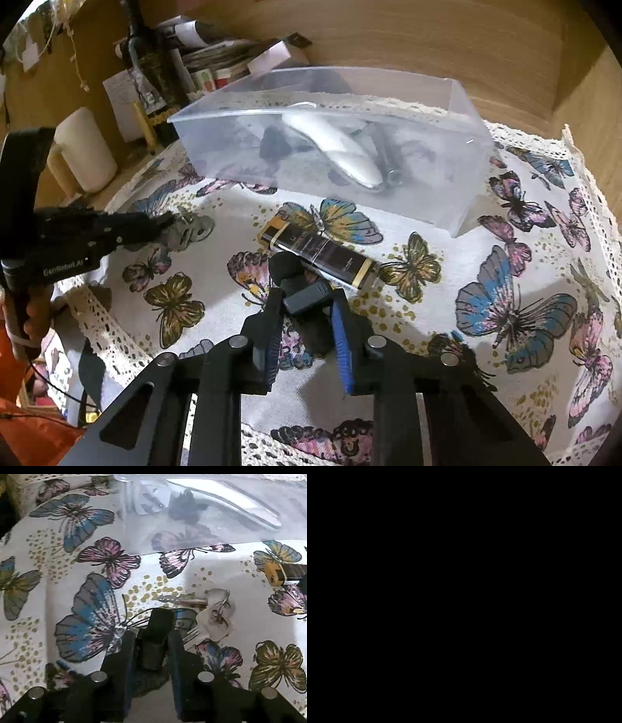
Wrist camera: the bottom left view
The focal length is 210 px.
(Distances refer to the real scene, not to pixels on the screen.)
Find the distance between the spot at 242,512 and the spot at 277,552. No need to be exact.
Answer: 7cm
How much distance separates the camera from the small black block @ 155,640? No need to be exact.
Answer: 12cm
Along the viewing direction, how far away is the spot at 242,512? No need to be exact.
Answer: 16cm
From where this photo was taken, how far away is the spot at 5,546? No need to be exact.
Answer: 17cm
